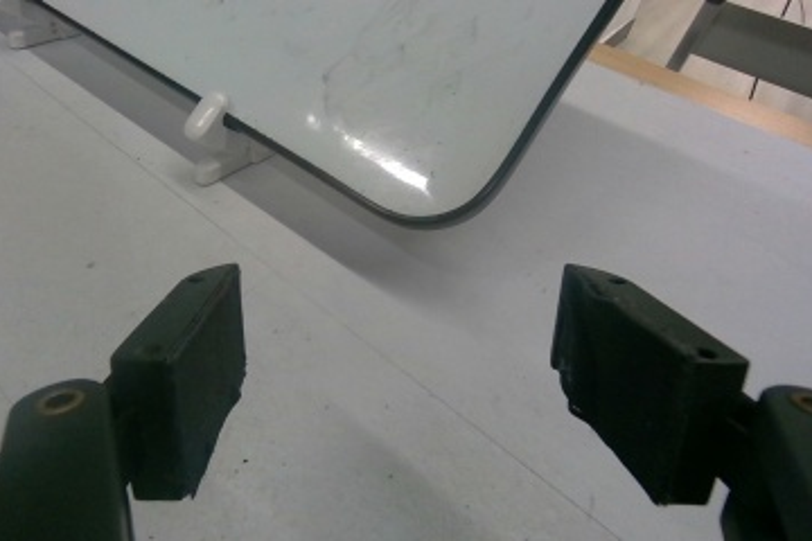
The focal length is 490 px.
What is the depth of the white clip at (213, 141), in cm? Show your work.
Real span: about 3.2 cm
Edge pixels: (192, 116), (237, 170)
Apparent span = sqrt((237 - 192)^2 + (170 - 116)^2) = 70 px
Distance from the camera = focal length * real span / apparent span = 490 * 3.2 / 70 = 22.4 cm
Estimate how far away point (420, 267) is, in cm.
20.1
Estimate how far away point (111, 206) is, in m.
0.207
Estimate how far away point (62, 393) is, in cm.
6.5
